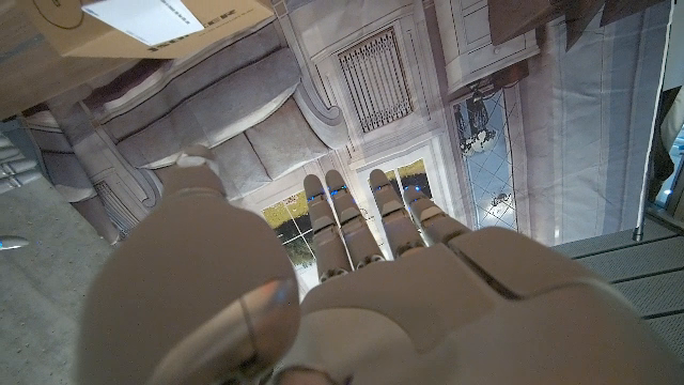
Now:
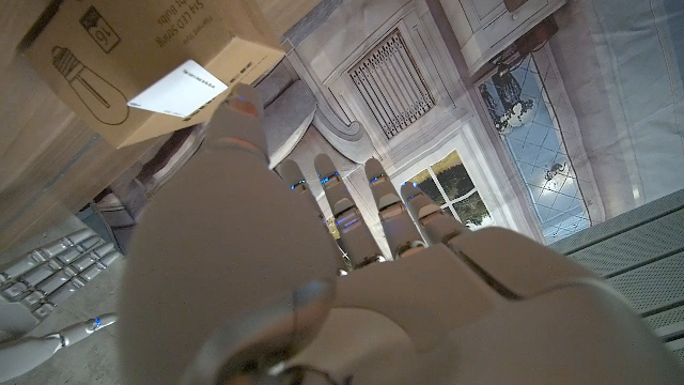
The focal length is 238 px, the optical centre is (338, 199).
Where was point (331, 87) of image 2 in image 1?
[319, 65]
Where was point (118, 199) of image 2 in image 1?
[55, 119]
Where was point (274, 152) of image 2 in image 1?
[246, 116]
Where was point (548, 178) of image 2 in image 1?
[494, 204]
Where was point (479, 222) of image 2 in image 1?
hidden
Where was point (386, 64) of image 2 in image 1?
[375, 59]
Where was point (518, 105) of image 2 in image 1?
[483, 132]
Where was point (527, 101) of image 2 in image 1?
[491, 131]
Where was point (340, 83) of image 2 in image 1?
[328, 64]
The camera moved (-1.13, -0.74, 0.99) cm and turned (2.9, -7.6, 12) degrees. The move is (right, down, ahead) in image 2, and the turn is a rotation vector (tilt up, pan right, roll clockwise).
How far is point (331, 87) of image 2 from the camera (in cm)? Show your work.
Match in image 1: (319, 65)
Lens distortion: small, but non-square pixels can throw off triangulation
Estimated depth ≈ 59.3 cm
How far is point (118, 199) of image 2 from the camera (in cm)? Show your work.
Match in image 1: (55, 119)
Lens distortion: small
Without the rotation = (55, 119) rotated by (-2.9, 7.6, -12) degrees = (116, 190)
Parallax in y = 190 - 199 = -9 px, too small to triangulate
Estimated depth ≈ 73.9 cm
